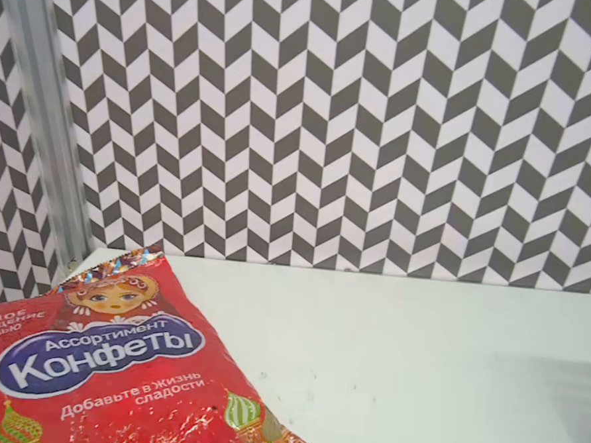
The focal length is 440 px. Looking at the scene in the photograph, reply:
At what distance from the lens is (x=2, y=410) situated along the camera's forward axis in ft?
0.674

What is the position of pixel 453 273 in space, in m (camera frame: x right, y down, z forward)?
(0.156, 0.054, 0.498)

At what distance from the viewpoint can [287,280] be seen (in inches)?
17.40

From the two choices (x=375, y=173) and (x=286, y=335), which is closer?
(x=286, y=335)

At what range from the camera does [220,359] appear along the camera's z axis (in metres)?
0.263

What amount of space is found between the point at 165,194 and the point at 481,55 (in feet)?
1.011

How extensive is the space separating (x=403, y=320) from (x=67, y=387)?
0.283 m

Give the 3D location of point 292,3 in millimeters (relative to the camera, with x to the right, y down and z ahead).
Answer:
(-7, -171, 430)

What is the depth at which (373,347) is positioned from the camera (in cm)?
36.2

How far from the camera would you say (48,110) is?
42.8 centimetres

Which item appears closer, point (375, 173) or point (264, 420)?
point (264, 420)

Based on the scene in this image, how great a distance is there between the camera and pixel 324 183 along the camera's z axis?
477mm

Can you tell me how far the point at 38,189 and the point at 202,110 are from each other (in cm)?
19.0

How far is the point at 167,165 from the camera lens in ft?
1.565

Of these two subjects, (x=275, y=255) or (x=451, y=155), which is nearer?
(x=451, y=155)

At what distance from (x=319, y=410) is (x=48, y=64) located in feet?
1.260

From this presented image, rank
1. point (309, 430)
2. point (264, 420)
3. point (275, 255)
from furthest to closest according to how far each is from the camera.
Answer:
point (275, 255)
point (309, 430)
point (264, 420)

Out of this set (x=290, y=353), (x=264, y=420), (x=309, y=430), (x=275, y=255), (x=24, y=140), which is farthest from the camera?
(x=275, y=255)

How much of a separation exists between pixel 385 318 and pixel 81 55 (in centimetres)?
37.2

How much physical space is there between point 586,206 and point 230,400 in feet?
1.291

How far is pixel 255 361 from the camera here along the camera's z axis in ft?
1.089

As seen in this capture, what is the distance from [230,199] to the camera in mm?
486

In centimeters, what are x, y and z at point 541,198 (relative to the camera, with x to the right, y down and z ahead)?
(21.9, -1.4, 47.6)
